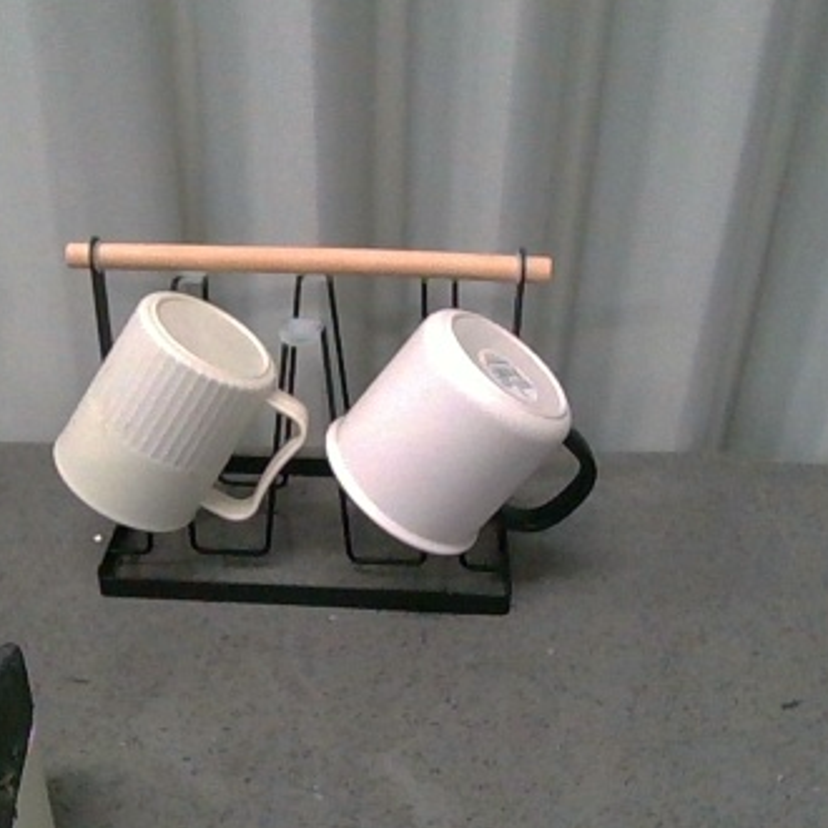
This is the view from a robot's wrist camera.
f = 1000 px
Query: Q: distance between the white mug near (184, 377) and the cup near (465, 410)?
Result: 12.9 cm
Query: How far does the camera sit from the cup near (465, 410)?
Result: 44.6 cm
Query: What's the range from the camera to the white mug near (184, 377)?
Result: 45.9 cm
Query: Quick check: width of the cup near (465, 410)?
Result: 11.0 cm
